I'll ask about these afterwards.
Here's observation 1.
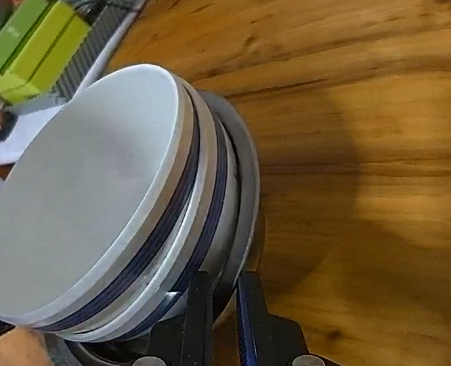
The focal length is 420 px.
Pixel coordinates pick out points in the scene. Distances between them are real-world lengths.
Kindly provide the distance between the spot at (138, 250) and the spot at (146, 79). approx. 7.4cm
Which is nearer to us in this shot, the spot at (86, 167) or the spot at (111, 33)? the spot at (86, 167)
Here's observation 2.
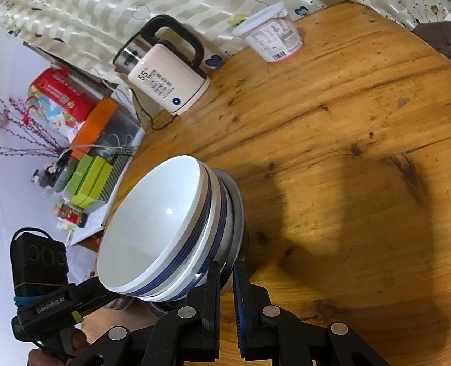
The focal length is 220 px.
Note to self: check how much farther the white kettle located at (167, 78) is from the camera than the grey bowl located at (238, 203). approx. 33.4cm
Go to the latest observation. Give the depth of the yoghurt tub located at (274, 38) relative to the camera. approx. 31.3cm
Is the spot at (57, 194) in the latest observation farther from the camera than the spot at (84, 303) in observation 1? yes
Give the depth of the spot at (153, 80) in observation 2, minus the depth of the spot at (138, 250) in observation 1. 36.2cm
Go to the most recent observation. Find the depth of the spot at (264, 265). approx. 17.2cm
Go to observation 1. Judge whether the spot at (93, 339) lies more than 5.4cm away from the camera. yes
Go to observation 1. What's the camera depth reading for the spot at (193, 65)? approx. 39.4cm
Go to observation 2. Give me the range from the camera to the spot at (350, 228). approx. 13.9cm
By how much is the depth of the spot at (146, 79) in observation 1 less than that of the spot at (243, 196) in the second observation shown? 7.6cm
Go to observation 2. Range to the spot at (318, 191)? approx. 17.5cm
